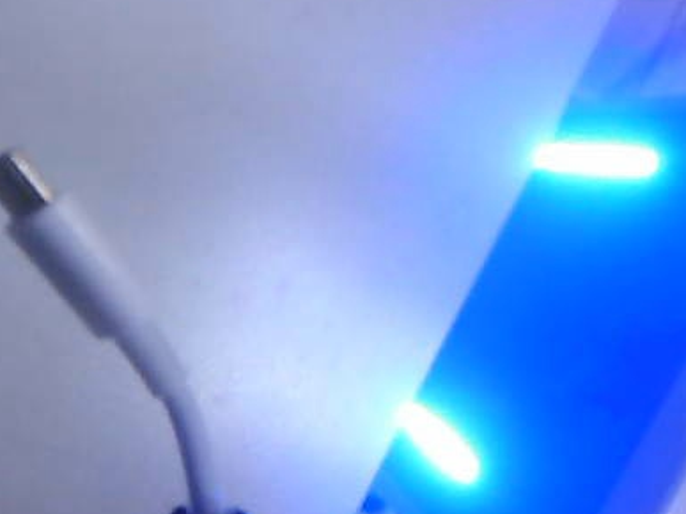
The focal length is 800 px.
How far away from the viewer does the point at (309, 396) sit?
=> about 20.9 centimeters
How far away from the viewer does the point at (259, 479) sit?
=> about 20.9 centimeters
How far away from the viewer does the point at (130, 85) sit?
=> about 17.1 centimeters
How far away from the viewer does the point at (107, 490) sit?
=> about 19.1 centimeters
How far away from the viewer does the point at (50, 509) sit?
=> about 18.5 centimeters
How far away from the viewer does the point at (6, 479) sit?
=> about 17.9 centimeters
